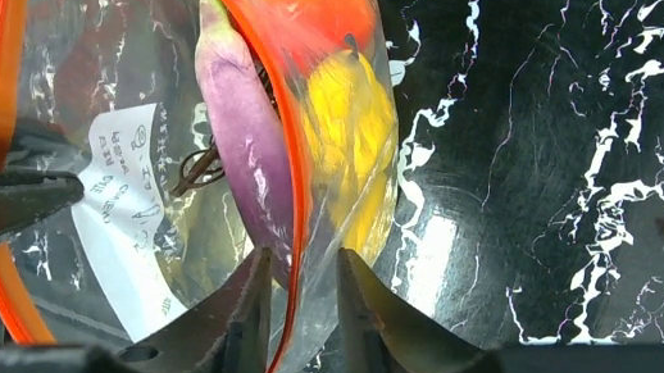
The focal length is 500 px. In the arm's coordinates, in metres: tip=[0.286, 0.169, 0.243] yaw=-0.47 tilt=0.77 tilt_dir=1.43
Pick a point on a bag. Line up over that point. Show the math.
Bag: at (151, 0)
Where the gripper would land: (402, 172)
Error right in the picture ≈ -0.202 m
Error up in the picture ≈ 0.134 m
Picture right, in the arm's axes = (cos(yaw), sin(yaw)) = (cos(-0.47), sin(-0.47)) = (0.892, -0.453)
Picture up, in the arm's axes = (-sin(yaw), cos(yaw)) = (0.453, 0.892)
Move = error right × picture right + error up × picture up = -0.202 × (0.892, -0.453) + 0.134 × (0.453, 0.892) = (-0.119, 0.211) m
New position = tip + move = (0.286, 0.169) + (-0.119, 0.211) = (0.167, 0.380) m
Distance to move = √((-0.119)² + 0.211²) = 0.242 m
Lined up to begin with (within 0.02 m)? 0.242 ≥ 0.02, so no
